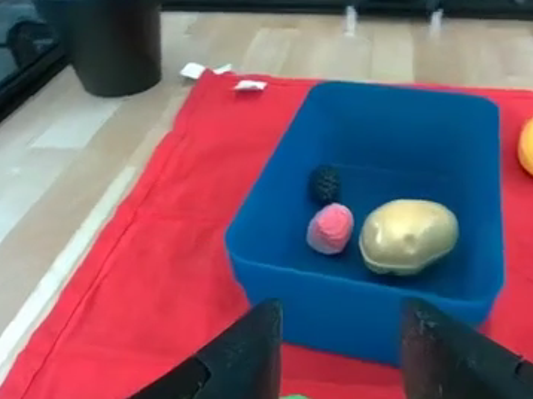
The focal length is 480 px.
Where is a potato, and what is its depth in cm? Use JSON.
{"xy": [408, 238], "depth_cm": 27.0}
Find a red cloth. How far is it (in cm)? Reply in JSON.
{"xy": [161, 262], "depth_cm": 30.3}
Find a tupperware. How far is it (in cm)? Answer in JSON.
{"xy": [317, 305], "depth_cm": 22.2}
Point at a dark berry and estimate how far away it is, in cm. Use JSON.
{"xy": [331, 183], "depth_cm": 33.4}
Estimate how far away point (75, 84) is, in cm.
50.0
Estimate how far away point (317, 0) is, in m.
0.637
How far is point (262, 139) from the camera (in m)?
0.406
